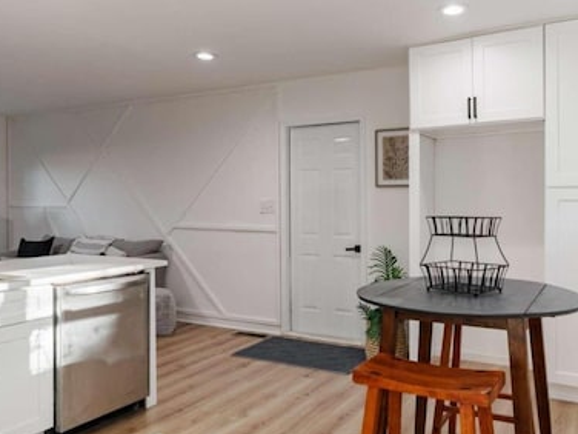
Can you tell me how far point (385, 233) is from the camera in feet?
14.9

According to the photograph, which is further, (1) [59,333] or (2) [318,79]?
(2) [318,79]

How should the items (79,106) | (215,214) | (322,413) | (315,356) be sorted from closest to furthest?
(322,413) < (315,356) < (215,214) < (79,106)

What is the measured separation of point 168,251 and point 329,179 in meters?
2.20

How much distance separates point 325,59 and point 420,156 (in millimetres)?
1158

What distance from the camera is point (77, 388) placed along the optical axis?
9.68 feet

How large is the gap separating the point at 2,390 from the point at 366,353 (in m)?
2.50

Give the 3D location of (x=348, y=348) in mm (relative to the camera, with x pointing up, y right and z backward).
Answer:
(-1167, 538, -4674)

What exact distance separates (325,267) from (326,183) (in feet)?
2.56

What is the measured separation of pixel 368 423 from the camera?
6.11 ft

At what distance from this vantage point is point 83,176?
6.79m

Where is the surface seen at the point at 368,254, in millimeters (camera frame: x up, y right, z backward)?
(-333, 712, -4626)

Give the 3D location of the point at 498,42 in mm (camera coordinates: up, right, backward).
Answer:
(1174, 1414, -3396)

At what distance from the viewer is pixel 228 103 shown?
5464mm

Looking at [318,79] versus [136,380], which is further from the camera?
[318,79]

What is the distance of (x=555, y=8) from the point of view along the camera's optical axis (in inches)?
118

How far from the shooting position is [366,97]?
458cm

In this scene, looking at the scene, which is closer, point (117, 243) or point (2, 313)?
point (2, 313)

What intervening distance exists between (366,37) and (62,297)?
2548mm

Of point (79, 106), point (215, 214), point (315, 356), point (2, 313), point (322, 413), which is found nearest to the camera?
point (2, 313)

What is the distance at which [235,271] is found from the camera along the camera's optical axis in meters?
5.50

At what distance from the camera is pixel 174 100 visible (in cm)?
588

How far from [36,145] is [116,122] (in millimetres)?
1548
